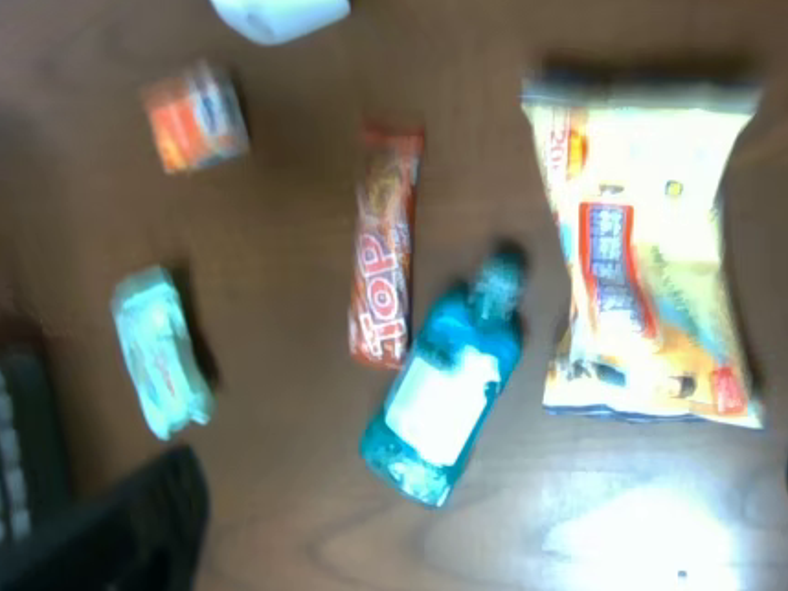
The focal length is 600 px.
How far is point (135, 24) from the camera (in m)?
0.528
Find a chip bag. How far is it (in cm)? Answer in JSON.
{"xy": [636, 140], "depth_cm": 34.6}
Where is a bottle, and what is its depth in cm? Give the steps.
Position in the image: (465, 353)
Endpoints: (396, 487), (513, 252)
Size in pixels = √((513 - 396)² + (487 - 252)²) = 263 px
Physical size ≈ 18.3 cm
Depth = focal length · physical size / size in pixels = 600 · 18.3 / 263 = 41.7 cm
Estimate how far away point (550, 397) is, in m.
0.401
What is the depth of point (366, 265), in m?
0.440
